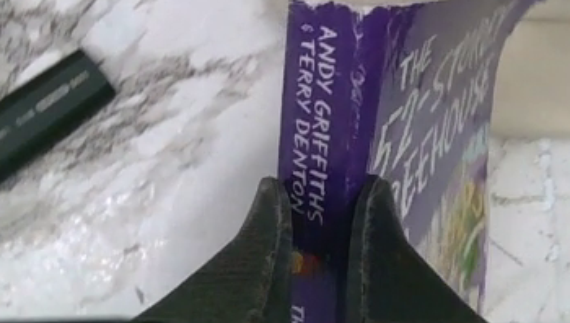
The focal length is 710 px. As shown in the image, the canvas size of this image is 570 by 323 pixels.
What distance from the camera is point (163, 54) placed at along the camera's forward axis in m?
0.304

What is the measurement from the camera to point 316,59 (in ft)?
0.437

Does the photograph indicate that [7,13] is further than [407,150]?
Yes

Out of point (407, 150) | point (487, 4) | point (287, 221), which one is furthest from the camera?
point (487, 4)

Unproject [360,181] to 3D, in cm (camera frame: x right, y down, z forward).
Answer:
(1.5, 0.4, 14.0)

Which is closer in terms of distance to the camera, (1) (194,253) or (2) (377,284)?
(2) (377,284)

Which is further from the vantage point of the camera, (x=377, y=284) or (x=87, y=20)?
(x=87, y=20)

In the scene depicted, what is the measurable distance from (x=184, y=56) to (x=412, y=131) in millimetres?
162

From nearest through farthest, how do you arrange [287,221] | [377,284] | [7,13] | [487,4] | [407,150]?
1. [377,284]
2. [287,221]
3. [407,150]
4. [487,4]
5. [7,13]

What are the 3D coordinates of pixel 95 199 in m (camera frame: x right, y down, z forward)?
(-0.077, 0.015, 0.302)

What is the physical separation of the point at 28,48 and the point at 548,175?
0.234 m

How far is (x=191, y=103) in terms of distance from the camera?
305mm

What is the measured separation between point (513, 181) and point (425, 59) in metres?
0.177

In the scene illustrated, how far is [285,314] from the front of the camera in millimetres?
82

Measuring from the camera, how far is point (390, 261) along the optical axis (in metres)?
0.099

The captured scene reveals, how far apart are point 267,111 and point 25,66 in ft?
0.330

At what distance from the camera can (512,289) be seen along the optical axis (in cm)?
31.8

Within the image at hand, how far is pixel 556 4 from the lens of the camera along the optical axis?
30.2 centimetres

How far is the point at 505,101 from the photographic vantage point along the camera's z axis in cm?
30.2

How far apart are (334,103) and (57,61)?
0.199m

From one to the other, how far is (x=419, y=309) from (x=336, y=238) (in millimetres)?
28

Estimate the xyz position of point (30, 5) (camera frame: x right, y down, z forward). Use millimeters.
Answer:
(-104, -65, 299)

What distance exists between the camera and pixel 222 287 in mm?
91
